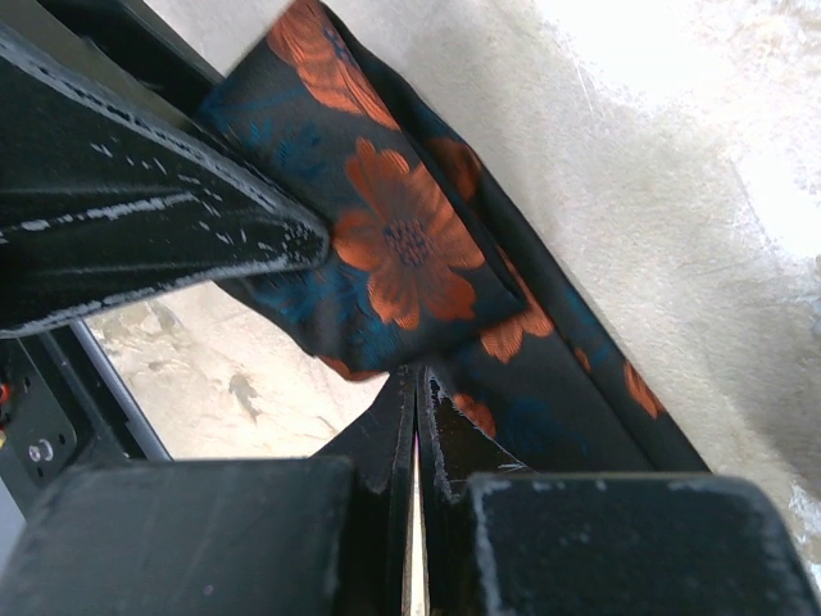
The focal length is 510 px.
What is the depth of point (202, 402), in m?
0.238
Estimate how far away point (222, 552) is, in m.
0.030
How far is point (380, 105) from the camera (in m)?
0.107
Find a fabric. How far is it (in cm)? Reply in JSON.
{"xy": [438, 275], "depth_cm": 12.9}
